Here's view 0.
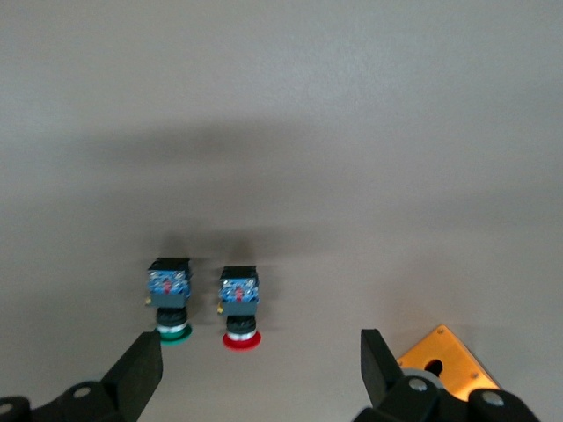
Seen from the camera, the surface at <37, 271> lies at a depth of 339 mm.
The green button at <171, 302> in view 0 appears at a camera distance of 323 mm.
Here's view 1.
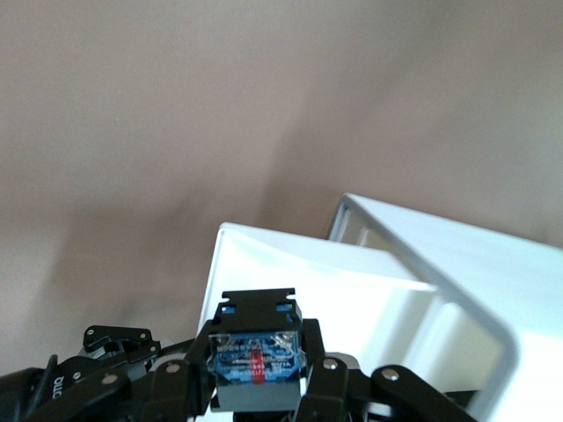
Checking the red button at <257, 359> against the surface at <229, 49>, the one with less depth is the red button at <257, 359>.
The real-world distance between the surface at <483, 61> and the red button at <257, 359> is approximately 437 mm.
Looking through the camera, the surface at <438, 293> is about 235 mm away.
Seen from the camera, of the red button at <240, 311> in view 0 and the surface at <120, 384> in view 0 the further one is the red button at <240, 311> in view 0.
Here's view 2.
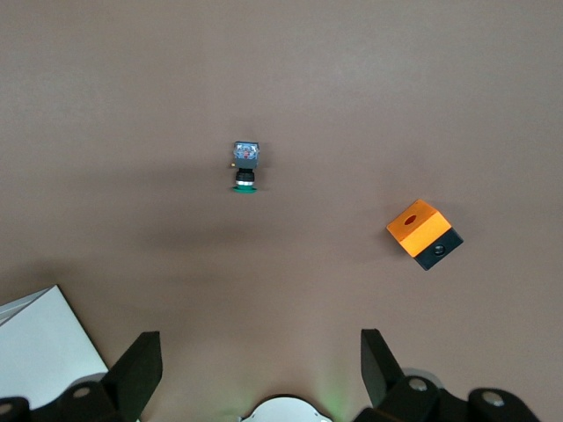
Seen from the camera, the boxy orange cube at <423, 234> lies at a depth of 495 mm.
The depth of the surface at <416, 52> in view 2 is 494 mm.
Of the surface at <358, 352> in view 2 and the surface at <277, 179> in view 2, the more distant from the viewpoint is the surface at <358, 352> in view 2.
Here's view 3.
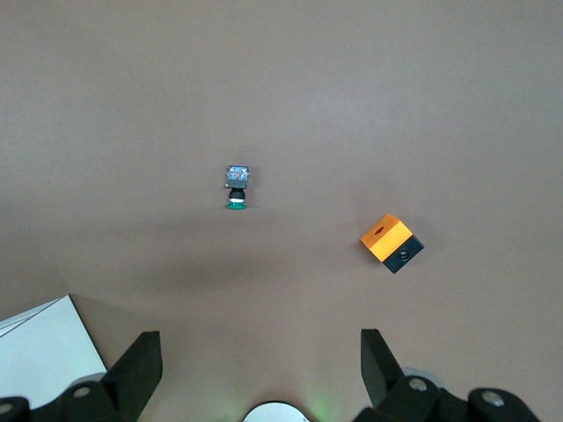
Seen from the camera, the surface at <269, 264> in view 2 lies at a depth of 594 mm.
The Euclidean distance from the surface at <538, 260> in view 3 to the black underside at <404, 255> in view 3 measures 299 mm.
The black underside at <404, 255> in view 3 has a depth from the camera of 585 mm.
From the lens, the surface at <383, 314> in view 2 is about 619 mm away.
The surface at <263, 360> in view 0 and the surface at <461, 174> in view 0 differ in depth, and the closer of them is the surface at <461, 174> in view 0.
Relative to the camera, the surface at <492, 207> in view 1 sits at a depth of 471 mm.
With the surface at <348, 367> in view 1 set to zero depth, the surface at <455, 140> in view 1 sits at 312 mm.
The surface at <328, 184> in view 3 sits 639 mm from the camera.
